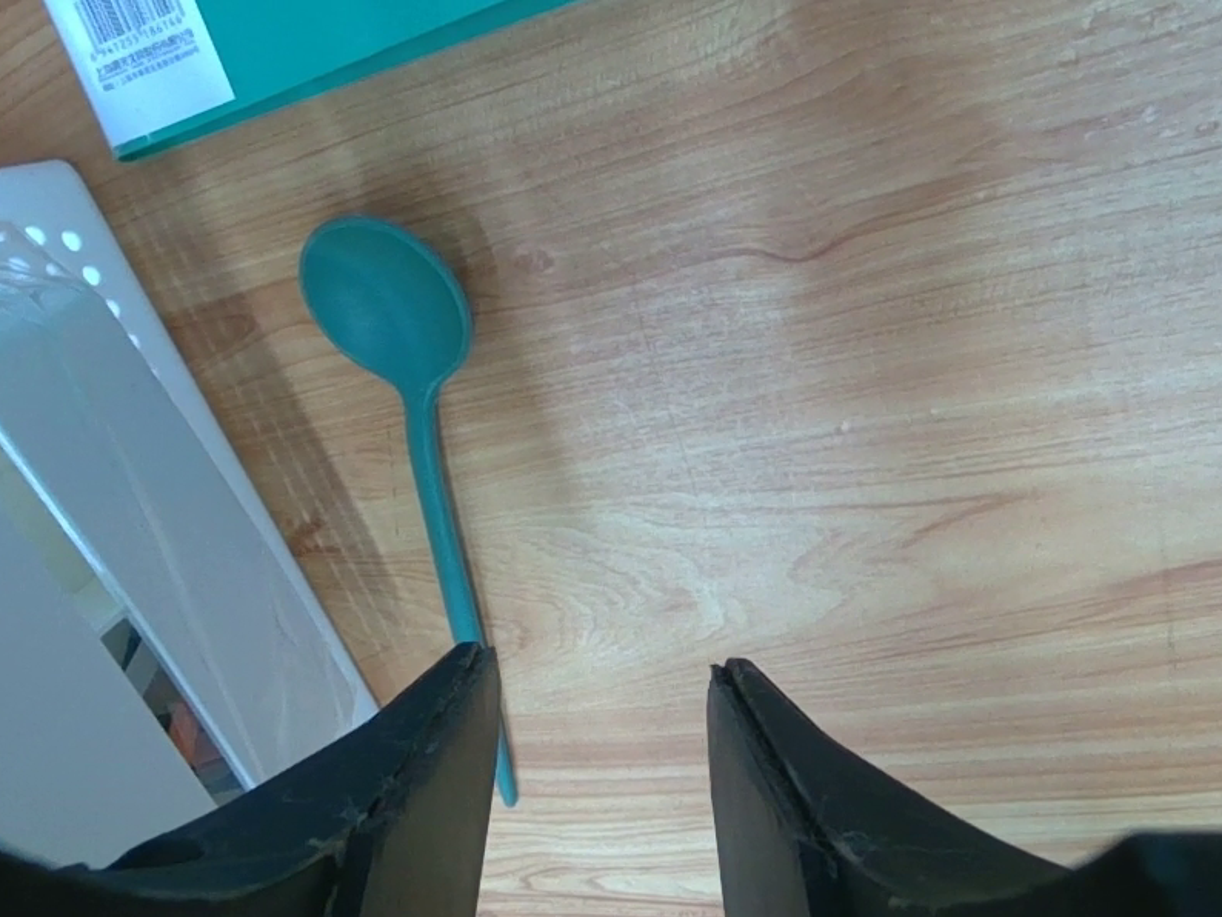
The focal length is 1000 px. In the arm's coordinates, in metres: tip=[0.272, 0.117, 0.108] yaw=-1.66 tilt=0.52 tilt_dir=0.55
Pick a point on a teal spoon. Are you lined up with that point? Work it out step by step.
Teal spoon: pixel (419, 440)
Where the gripper would land: (738, 445)
Error right in the picture ~ -0.080 m
Error up in the picture ~ -0.005 m
Picture right, in the arm's axes = (cos(yaw), sin(yaw)) = (cos(-1.66), sin(-1.66)) = (-0.089, -0.996)
Picture up, in the arm's axes = (-sin(yaw), cos(yaw)) = (0.996, -0.089)
Move = error right * picture right + error up * picture up = -0.080 * (-0.089, -0.996) + (-0.005) * (0.996, -0.089) = (0.002, 0.080) m
New position = tip + move = (0.272, 0.117) + (0.002, 0.080) = (0.274, 0.197) m
Length of the move = sqrt(0.002**2 + 0.080**2) = 0.080 m
Lined up (within 0.02 m)? 0.080 >= 0.02, so no
